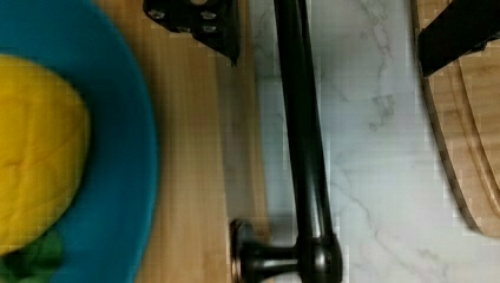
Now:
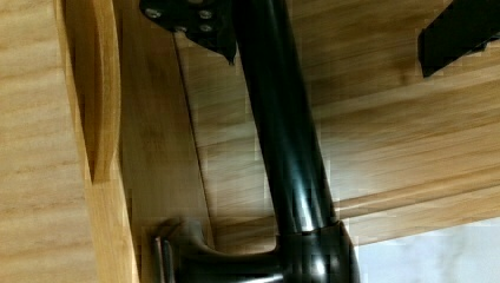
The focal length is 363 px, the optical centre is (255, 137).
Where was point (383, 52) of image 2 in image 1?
out of view
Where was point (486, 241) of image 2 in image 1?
out of view
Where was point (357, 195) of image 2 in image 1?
out of view
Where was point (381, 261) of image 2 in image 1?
out of view
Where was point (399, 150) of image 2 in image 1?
out of view
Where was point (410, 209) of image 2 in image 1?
out of view
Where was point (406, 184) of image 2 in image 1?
out of view
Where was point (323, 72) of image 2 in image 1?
out of view
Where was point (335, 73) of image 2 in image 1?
out of view
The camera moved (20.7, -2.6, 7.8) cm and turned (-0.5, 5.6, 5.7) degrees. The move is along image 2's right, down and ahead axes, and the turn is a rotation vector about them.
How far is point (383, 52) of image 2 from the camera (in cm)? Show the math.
In image 1: out of view, so can't triangulate
Depth ≈ 19.9 cm
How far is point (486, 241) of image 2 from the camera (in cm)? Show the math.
In image 1: out of view, so can't triangulate
Depth ≈ 20.3 cm
